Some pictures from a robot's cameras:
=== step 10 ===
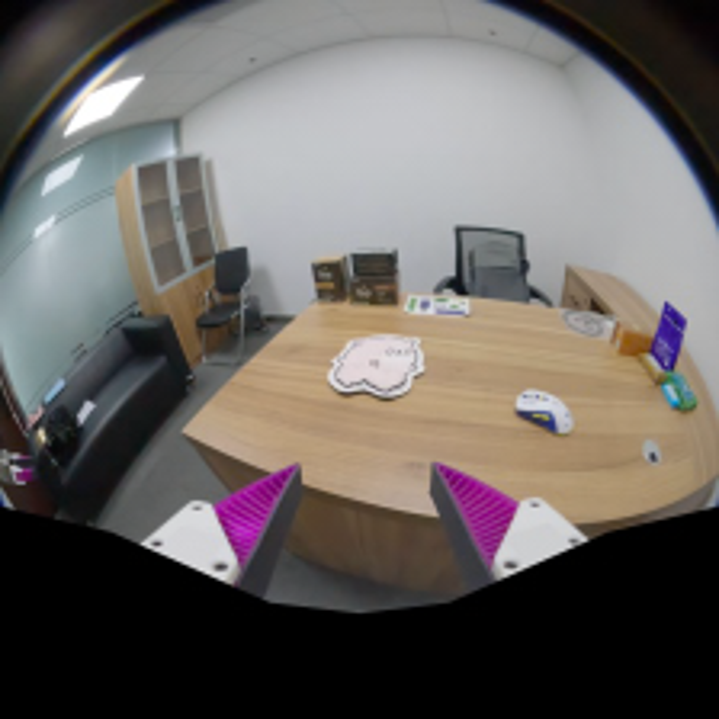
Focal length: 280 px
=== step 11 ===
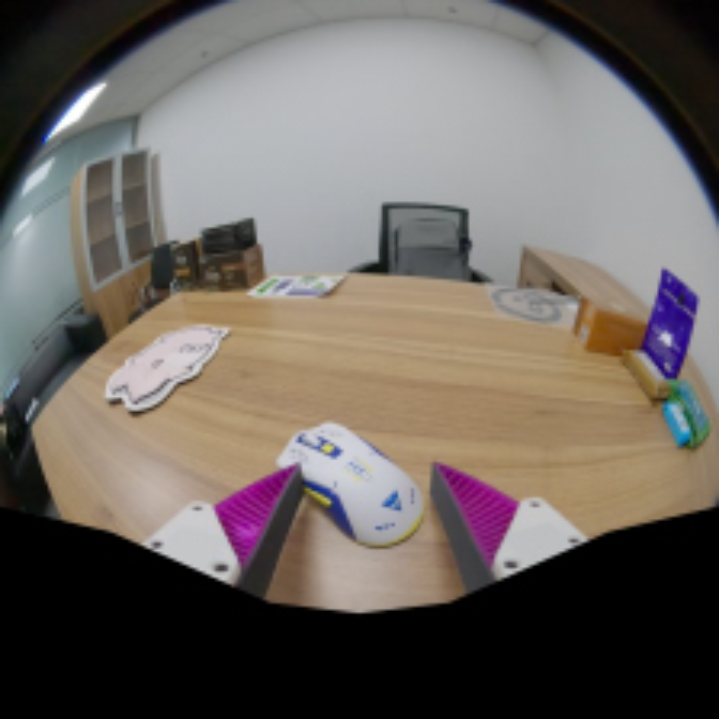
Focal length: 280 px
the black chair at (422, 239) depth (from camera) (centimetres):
110.8
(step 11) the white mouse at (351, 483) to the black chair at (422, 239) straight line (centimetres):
113.9
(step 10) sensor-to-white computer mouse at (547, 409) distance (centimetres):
39.1
